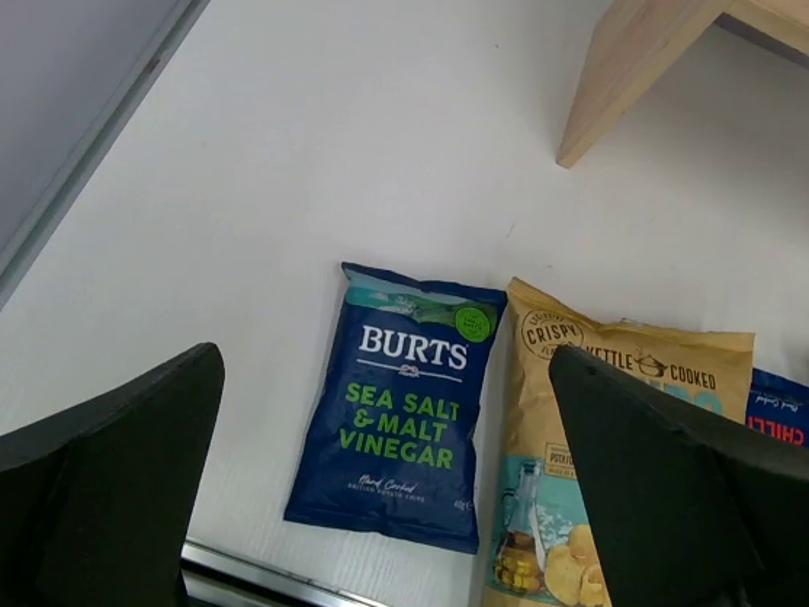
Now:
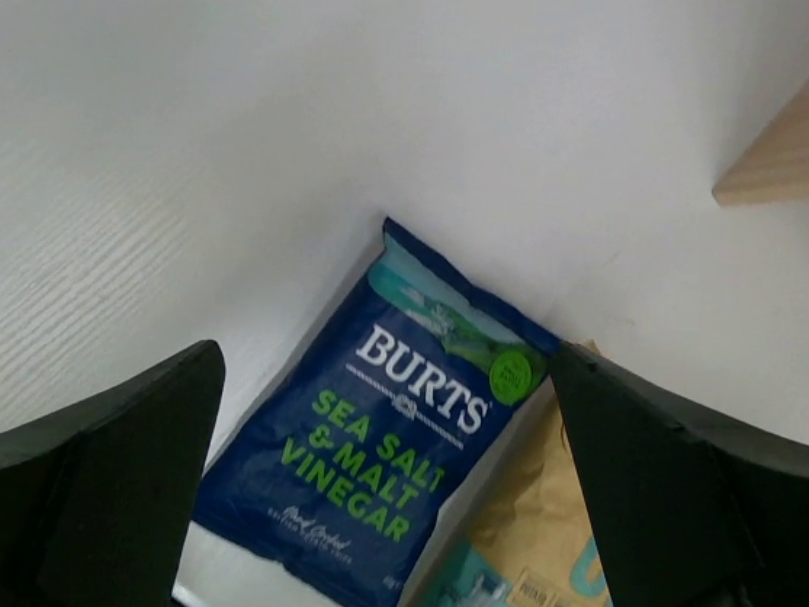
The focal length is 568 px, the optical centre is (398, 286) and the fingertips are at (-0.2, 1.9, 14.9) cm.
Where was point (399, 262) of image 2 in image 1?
[361, 281]
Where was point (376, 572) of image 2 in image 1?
[447, 501]
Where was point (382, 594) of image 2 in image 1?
[461, 518]
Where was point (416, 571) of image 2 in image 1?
[481, 494]
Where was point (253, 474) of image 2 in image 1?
[327, 465]
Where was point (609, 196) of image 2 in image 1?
[488, 192]
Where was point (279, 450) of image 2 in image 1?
[338, 440]
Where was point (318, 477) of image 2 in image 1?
[372, 445]
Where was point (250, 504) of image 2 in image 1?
[334, 488]
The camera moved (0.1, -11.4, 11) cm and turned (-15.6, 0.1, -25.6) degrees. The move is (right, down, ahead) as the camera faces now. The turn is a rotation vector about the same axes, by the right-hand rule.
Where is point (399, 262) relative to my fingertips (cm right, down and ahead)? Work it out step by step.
Match in image 1: (361, 281)
Lens distortion: small
With the camera's turn undone = (361, 281) rotated by (15.6, -0.1, 25.6) degrees = (400, 111)
Shift in y = 111 - 262 = -151 px
Pixels from centre = 111 - 286 = -175 px
Depth = (focal length * move down - pixels from centre * move ahead) / shift = (568 * (-11.4) - (-175) * 11) / (-151) = (-6475.2 - (-1925)) / (-151) = -4550.2 / (-151) = 30.1 cm
Right of the camera = (x - centre x) * depth / focal length = (399 - 398) * 30.1 / 568 = 0.1 cm
Down from the camera = (y - centre y) * depth / focal length = (262 - 286) * 30.1 / 568 = -1.3 cm
Offset = (right, down, depth) - fingertips = (0.1, -1.3, 30.1) - (-0.2, 1.9, 14.9) = (0.3, -3.2, 15.2) cm
Between the fingers? no
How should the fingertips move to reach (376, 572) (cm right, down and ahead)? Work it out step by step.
Match in image 1: (447, 501)
Lens distortion: small
With the camera's turn undone = (447, 501) rotated by (15.6, -0.1, 25.6) degrees = (384, 341)
Shift in y = 341 - 572 = -231 px
Pixels from centre = 341 - 286 = 55 px
Depth = (focal length * move down - pixels from centre * move ahead) / shift = (568 * (-11.4) - 55 * 11) / (-231) = (-6475.2 - 605) / (-231) = -7080.2 / (-231) = 30.7 cm
Right of the camera = (x - centre x) * depth / focal length = (376 - 398) * 30.7 / 568 = -1.2 cm
Down from the camera = (y - centre y) * depth / focal length = (572 - 286) * 30.7 / 568 = 15.5 cm
Offset = (right, down, depth) - fingertips = (-1.2, 15.5, 30.7) - (-0.2, 1.9, 14.9) = (-1.0, 13.6, 15.8) cm
Between the fingers? no
